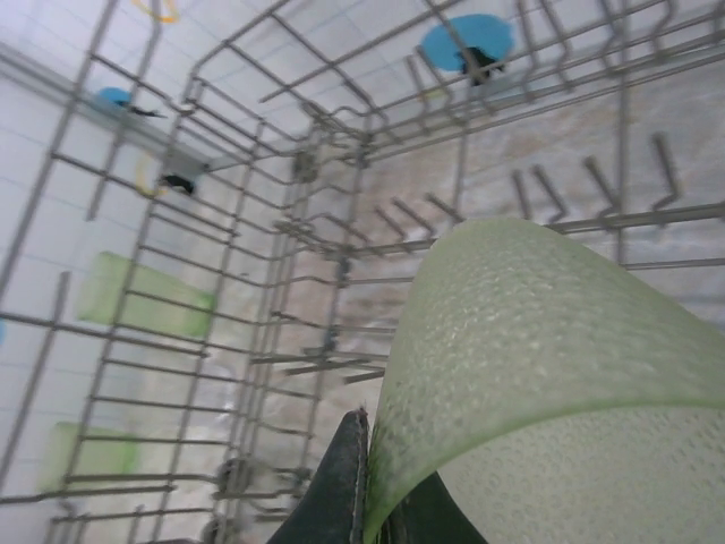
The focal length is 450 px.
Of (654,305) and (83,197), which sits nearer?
(654,305)

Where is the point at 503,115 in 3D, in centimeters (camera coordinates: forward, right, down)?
(36.5, 11.3, -13.0)

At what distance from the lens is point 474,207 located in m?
0.355

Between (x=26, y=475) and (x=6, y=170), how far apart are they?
17.60 inches

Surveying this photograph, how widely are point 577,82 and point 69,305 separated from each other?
73.9cm

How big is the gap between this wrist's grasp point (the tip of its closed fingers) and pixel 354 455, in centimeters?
2.4

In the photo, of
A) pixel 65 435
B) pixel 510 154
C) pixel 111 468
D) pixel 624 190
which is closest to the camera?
pixel 624 190

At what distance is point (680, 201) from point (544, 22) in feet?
0.583

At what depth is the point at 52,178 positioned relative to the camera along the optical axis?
65.7 centimetres

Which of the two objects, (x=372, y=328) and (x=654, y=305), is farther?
(x=372, y=328)

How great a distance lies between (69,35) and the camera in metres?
0.528

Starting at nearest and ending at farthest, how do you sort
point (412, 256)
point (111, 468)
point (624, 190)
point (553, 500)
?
point (553, 500)
point (624, 190)
point (412, 256)
point (111, 468)

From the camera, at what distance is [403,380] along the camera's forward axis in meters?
0.082

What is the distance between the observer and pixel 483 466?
123 mm

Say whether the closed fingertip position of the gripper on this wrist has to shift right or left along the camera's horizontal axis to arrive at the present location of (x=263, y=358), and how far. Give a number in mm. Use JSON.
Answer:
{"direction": "left", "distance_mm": 110}

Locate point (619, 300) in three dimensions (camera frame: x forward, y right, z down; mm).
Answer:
(72, 41, 5)

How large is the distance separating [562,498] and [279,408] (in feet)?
1.159

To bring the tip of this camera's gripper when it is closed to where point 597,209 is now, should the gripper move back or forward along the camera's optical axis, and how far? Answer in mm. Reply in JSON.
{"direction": "forward", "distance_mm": 193}

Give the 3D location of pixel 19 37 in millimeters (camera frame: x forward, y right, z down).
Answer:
(564, -445, -301)

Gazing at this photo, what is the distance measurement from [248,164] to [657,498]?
44.7 cm

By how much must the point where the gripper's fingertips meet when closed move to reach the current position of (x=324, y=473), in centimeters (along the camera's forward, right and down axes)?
(-2.9, -0.8, -0.5)

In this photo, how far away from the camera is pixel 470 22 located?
0.359 meters

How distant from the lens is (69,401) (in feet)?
2.252

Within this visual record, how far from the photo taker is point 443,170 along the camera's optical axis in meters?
0.392

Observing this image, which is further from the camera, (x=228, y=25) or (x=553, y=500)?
(x=228, y=25)

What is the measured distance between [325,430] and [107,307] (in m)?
0.286

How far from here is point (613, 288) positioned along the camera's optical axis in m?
0.077
